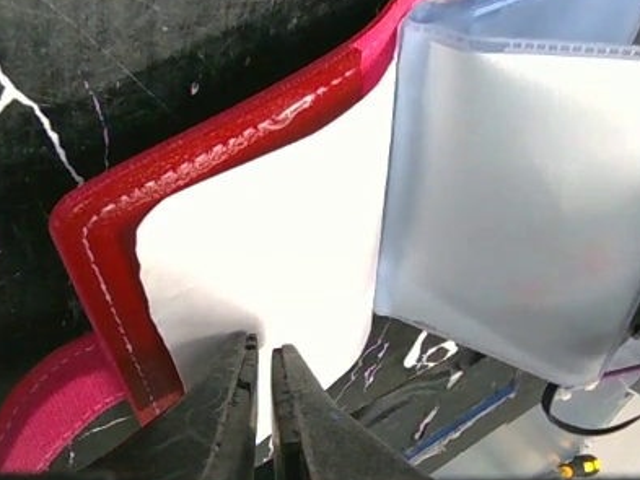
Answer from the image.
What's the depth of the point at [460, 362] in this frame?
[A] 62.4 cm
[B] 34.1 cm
B
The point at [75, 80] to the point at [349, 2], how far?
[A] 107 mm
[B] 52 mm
B
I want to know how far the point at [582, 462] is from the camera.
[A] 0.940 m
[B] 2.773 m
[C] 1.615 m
A
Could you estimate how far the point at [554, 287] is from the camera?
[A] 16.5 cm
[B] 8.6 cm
A
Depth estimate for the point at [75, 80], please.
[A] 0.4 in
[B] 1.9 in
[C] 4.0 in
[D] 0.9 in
C
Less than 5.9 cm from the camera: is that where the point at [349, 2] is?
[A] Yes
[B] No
B
